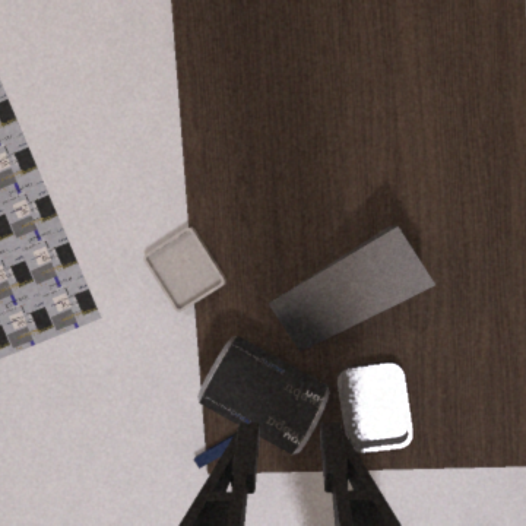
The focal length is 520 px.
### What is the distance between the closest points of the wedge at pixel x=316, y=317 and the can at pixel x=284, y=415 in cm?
2.1

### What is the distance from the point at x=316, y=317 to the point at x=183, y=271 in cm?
14.7

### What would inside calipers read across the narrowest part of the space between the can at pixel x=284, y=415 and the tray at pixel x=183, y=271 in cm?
5.1

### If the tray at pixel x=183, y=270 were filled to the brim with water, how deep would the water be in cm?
0.8

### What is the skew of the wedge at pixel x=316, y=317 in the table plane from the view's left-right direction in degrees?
33

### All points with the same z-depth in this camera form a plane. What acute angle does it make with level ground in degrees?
10

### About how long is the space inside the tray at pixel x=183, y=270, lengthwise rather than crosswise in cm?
6.4

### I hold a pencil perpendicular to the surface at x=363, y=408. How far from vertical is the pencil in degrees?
0

